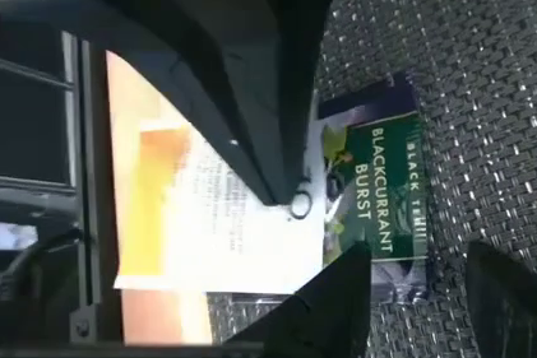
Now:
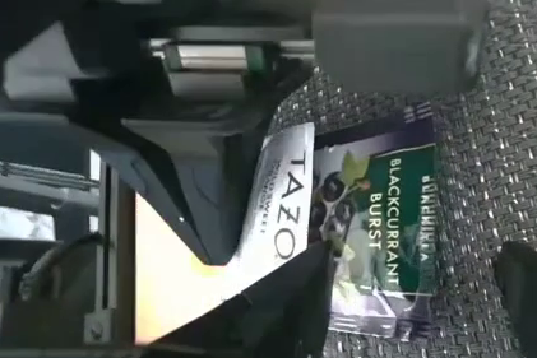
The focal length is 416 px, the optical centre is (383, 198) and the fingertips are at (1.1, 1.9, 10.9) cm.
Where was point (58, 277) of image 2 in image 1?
[38, 275]
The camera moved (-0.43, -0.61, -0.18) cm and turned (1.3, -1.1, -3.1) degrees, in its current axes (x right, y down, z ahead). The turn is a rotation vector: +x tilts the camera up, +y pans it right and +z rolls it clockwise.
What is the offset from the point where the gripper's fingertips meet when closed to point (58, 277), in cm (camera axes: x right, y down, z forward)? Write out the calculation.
Match in image 1: (38, 275)
Lens distortion: small
Corrected for the turn = (38, 275) rotated by (-1.3, 1.1, 3.1) degrees = (46, 265)
Shift in x = 46 - 58 = -12 px
Pixels from centre = 46 - 383 = -337 px
Depth = (focal length * move right - pixels from centre * move ahead) / shift = (416 * (-0.43) - (-337) * (-0.18)) / (-12) = (-178.88 - 60.66) / (-12) = -239.54 / (-12) = 20.0 cm
Right of the camera: about -15.9 cm
Down from the camera: about 3.8 cm
From the fingertips = (right, down, depth) - fingertips = (-15.9, 3.8, 20.0) - (1.1, 1.9, 10.9) = (-17.0, 1.9, 9.1) cm
Is that point where the fingertips would close? no
